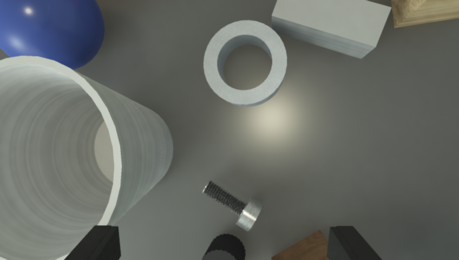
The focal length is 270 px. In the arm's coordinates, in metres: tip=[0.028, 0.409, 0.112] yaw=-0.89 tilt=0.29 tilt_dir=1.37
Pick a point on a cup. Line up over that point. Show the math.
Cup: pixel (70, 157)
Where the gripper would land: (247, 191)
Gap right in the picture ≈ -0.110 m
Gap up in the picture ≈ 0.022 m
Picture right, in the arm's axes = (cos(yaw), sin(yaw)) = (cos(-0.89), sin(-0.89)) = (0.629, -0.777)
Picture up, in the arm's axes = (-sin(yaw), cos(yaw)) = (0.777, 0.629)
Move = gap right · picture right + gap up · picture up = -0.110 · (0.629, -0.777) + 0.022 · (0.777, 0.629) = (-0.052, 0.099) m
New position = tip + move = (0.028, 0.409) + (-0.052, 0.099) = (-0.024, 0.508) m
Distance to move = √((-0.052)² + 0.099²) = 0.112 m
Already lined up (within 0.02 m)? 0.112 ≥ 0.02, so no
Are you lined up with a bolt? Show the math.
Bolt: pixel (244, 210)
Where the gripper would land: (247, 191)
Gap right in the picture ≈ 0.001 m
Gap up in the picture ≈ -0.006 m
Picture right, in the arm's axes = (cos(yaw), sin(yaw)) = (cos(-0.89), sin(-0.89)) = (0.629, -0.777)
Picture up, in the arm's axes = (-sin(yaw), cos(yaw)) = (0.777, 0.629)
Move = gap right · picture right + gap up · picture up = 0.001 · (0.629, -0.777) + (-0.006) · (0.777, 0.629) = (-0.004, -0.005) m
New position = tip + move = (0.028, 0.409) + (-0.004, -0.005) = (0.024, 0.404) m
Distance to move = √((-0.004)² + (-0.005)²) = 0.006 m
Lined up (within 0.02 m)? 0.006 < 0.02, so yes
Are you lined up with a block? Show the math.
Block: pixel (332, 23)
Where the gripper would land: (247, 191)
Gap right in the picture ≈ 0.047 m
Gap up in the picture ≈ 0.097 m
Picture right, in the arm's axes = (cos(yaw), sin(yaw)) = (cos(-0.89), sin(-0.89)) = (0.629, -0.777)
Picture up, in the arm's axes = (-sin(yaw), cos(yaw)) = (0.777, 0.629)
Move = gap right · picture right + gap up · picture up = 0.047 · (0.629, -0.777) + 0.097 · (0.777, 0.629) = (0.105, 0.024) m
New position = tip + move = (0.028, 0.409) + (0.105, 0.024) = (0.133, 0.433) m
Distance to move = √(0.105² + 0.024²) = 0.108 m
Lined up (within 0.02 m)? 0.108 ≥ 0.02, so no
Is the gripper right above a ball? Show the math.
Ball: pixel (52, 30)
Where the gripper would land: (247, 191)
Gap right in the picture ≈ -0.099 m
Gap up in the picture ≈ 0.093 m
Picture right, in the arm's axes = (cos(yaw), sin(yaw)) = (cos(-0.89), sin(-0.89)) = (0.629, -0.777)
Picture up, in the arm's axes = (-sin(yaw), cos(yaw)) = (0.777, 0.629)
Move = gap right · picture right + gap up · picture up = -0.099 · (0.629, -0.777) + 0.093 · (0.777, 0.629) = (0.010, 0.135) m
New position = tip + move = (0.028, 0.409) + (0.010, 0.135) = (0.038, 0.544) m
Distance to move = √(0.010² + 0.135²) = 0.135 m
Lined up (within 0.02 m)? 0.135 ≥ 0.02, so no
